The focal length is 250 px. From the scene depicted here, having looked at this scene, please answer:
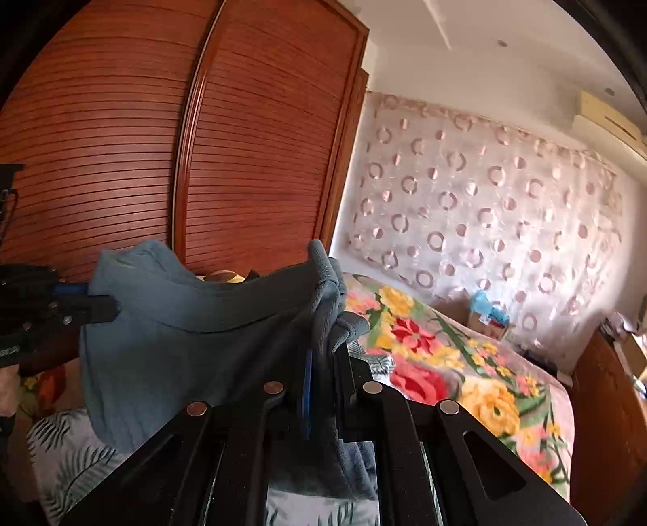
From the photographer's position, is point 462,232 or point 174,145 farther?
point 462,232

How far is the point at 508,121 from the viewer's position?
3.732 ft

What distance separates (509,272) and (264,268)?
1606 millimetres

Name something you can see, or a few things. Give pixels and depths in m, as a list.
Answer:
- floral-quilted bed [465,364]: 0.838 m
- slatted reddish-brown wooden wardrobe [263,134]: 0.775 m

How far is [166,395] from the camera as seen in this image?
0.460 feet

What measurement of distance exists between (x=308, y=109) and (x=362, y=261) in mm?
1480

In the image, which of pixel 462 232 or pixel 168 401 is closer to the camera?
pixel 168 401

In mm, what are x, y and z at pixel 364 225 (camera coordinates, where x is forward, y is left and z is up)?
(2089, -368, 439)

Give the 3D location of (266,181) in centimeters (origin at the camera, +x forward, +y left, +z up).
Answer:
(88.9, 20.7, 36.4)

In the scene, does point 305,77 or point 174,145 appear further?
point 305,77

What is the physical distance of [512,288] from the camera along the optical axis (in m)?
1.397

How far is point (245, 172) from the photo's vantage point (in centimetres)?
80.1

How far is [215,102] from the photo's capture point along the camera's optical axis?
0.583 m

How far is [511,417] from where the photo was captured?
0.578 metres

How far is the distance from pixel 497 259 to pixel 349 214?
1.295 meters

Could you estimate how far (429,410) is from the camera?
6.8 cm

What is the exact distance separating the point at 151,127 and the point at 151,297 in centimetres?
65.2

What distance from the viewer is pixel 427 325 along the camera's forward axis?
1050 millimetres
